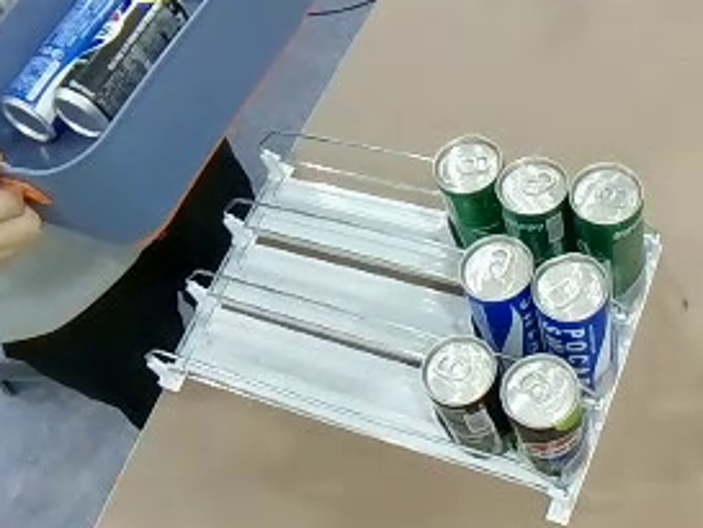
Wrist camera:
Tell me the distance from the viewpoint to the spot at x=578, y=47. Measure in metres. Roughly is fine. Return JSON. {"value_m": 0.88}
What's the depth to the spot at x=627, y=94? Measure in metres. Roughly is fine. Return JSON. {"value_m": 0.84}
Estimate the distance that separates the spot at x=405, y=284 and the spot at x=627, y=94. Measure in metres. Roughly is fine. Return JSON. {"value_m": 0.28}
